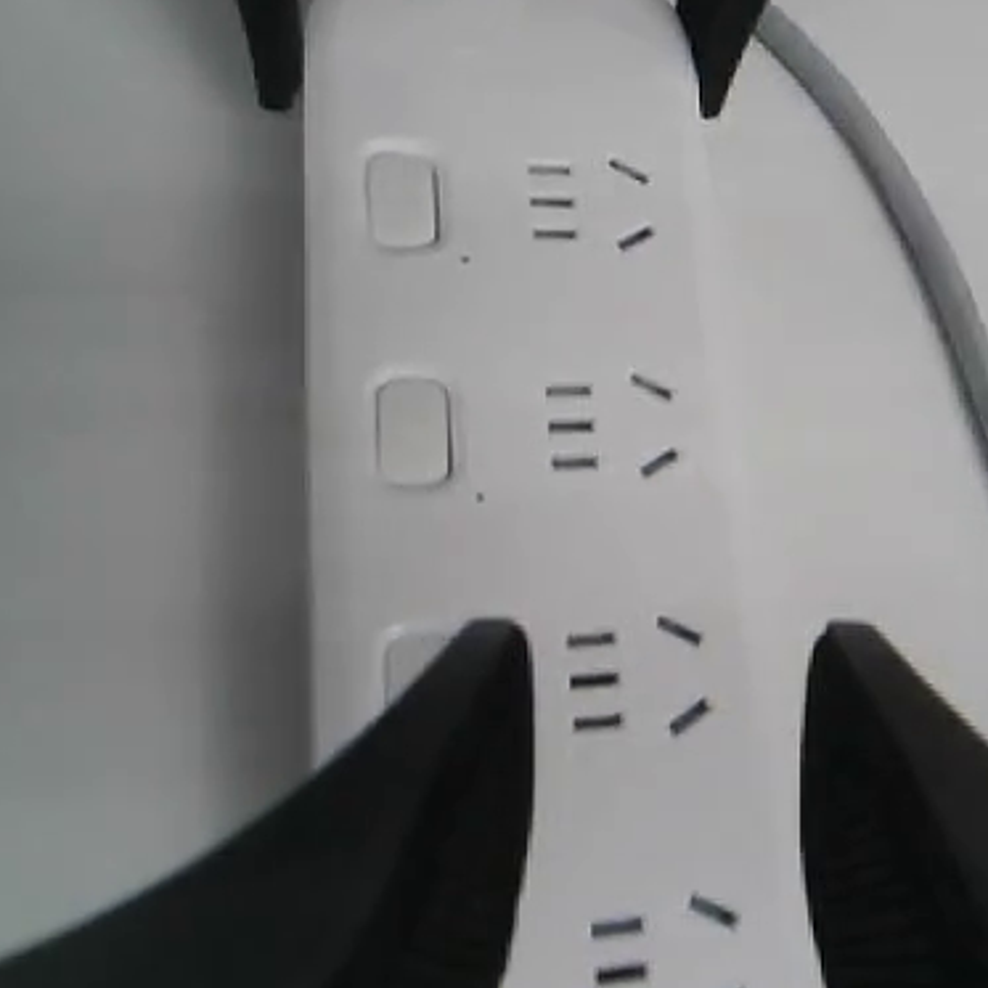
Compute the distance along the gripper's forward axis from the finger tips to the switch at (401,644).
About 6.9 cm
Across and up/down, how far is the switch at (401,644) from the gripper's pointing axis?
Left 3.8 cm, then down 2.6 cm
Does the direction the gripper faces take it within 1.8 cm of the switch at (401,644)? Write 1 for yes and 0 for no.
0
